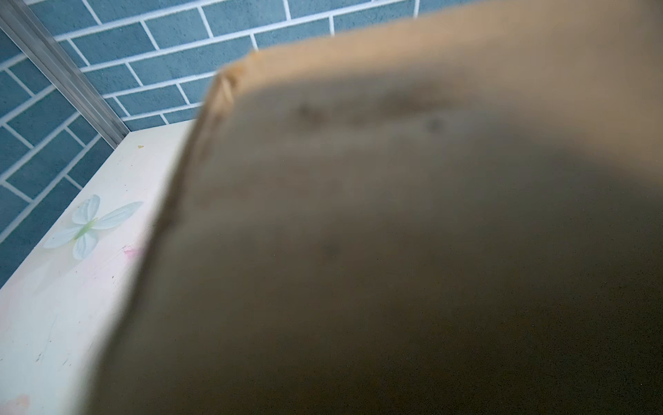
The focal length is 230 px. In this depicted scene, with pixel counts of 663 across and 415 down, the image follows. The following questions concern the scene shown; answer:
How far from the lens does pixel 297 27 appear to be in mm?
358

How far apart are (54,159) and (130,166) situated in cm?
12.5

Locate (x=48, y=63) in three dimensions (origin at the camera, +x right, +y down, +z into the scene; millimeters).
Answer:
(-424, -238, 363)

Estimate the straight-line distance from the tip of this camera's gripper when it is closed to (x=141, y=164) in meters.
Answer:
0.408

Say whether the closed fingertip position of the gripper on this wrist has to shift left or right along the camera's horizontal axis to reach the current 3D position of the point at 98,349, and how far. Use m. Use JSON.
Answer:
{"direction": "left", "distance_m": 0.184}

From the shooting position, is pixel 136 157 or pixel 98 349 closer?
pixel 98 349

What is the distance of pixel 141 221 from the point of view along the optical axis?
0.922 feet

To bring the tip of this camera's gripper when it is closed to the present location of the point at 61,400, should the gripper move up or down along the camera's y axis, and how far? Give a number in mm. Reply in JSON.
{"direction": "down", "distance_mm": 71}

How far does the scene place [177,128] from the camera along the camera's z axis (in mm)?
410

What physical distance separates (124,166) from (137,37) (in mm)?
188

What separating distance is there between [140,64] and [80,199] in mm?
228

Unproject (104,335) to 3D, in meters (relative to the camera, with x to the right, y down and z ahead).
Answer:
(-0.188, 0.087, 0.200)

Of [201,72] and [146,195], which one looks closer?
[146,195]

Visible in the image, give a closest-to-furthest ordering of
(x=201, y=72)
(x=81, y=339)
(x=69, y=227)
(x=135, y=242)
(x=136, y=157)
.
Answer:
(x=81, y=339) → (x=135, y=242) → (x=69, y=227) → (x=136, y=157) → (x=201, y=72)

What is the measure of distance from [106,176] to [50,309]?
20.3 centimetres

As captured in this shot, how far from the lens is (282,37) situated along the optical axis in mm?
367

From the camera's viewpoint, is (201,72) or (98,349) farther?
(201,72)

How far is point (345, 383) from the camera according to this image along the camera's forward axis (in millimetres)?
101

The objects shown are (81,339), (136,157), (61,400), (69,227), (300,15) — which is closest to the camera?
(61,400)

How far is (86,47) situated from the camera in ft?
1.215

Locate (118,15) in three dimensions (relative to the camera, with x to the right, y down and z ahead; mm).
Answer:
(-299, -291, 344)

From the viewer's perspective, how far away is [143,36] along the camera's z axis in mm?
362

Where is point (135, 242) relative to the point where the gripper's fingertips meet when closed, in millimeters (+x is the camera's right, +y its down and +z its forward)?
(-208, -35, 167)

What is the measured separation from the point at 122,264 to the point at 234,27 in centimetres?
34.9

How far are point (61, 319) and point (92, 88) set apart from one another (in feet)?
1.305

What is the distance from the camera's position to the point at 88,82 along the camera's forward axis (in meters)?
0.407

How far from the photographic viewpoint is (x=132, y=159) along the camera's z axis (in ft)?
1.222
